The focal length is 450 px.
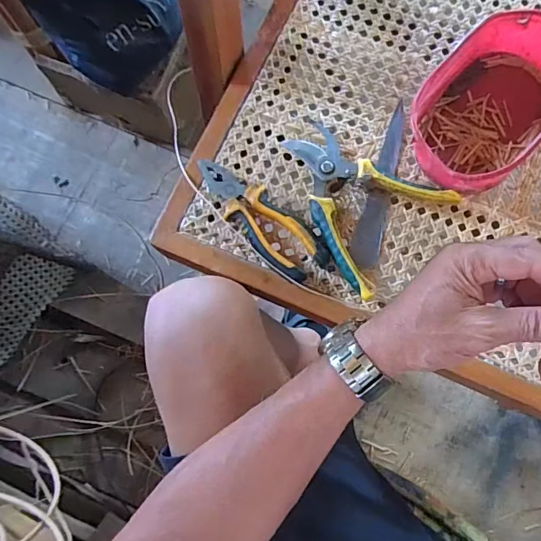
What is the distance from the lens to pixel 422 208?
444 millimetres

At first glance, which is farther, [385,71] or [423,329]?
[385,71]

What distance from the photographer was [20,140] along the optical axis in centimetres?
107.5

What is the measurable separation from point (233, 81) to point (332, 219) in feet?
0.637

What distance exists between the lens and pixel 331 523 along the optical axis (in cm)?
36.3

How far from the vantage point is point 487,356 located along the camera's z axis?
0.395 m

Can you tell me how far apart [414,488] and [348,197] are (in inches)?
13.19

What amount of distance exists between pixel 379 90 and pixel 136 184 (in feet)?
2.137

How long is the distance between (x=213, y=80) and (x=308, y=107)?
0.106 meters

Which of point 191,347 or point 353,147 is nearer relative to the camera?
point 191,347

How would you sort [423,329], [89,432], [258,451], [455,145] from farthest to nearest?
[89,432]
[455,145]
[258,451]
[423,329]

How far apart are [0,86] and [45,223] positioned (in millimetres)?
314

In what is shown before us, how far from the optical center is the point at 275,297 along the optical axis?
1.469 feet

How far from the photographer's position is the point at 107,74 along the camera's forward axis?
0.812 meters

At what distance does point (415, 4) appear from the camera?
19.63 inches

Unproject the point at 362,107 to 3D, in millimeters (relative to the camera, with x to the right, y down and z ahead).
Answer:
(103, -173, 482)

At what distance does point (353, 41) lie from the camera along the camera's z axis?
0.500 m

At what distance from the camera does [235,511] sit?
0.296 m

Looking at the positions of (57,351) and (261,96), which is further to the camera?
(57,351)

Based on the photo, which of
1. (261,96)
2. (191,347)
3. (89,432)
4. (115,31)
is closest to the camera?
(191,347)

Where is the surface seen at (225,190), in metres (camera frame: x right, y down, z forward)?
(-0.037, -0.078, 0.470)

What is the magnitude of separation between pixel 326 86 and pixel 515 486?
0.761 m

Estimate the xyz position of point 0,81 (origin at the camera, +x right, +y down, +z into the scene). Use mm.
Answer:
(-538, -389, 1107)
